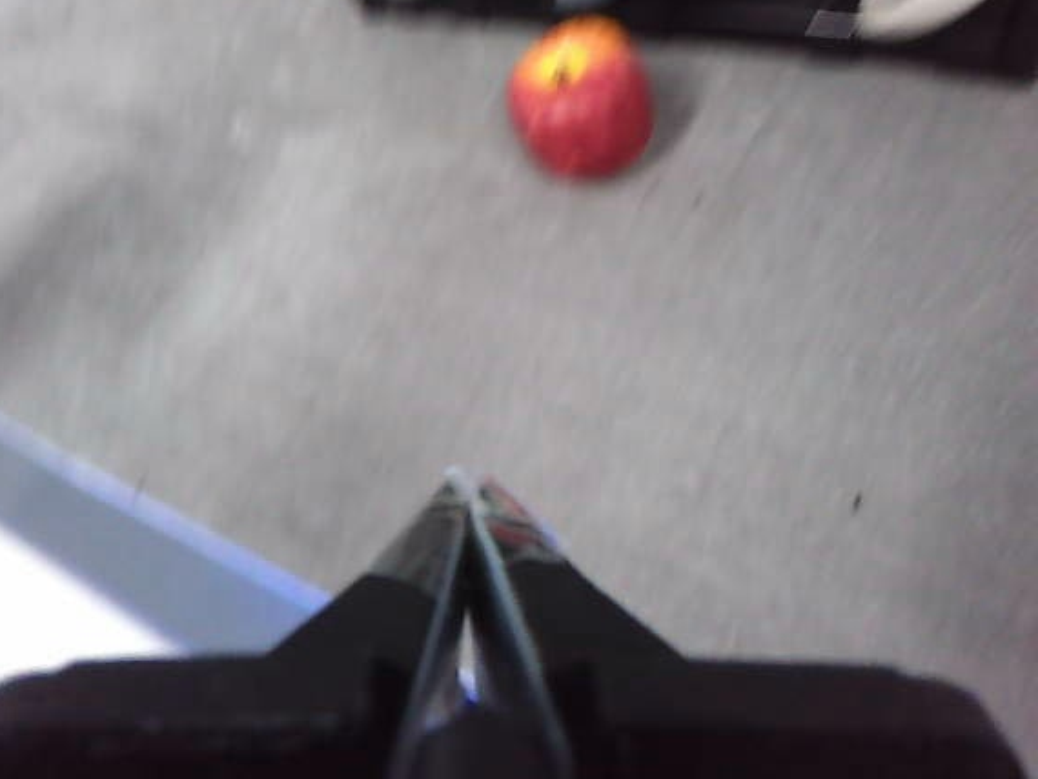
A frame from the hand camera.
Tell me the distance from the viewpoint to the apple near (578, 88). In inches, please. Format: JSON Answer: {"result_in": 15.3}
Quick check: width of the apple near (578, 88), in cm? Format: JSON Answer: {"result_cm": 6.5}
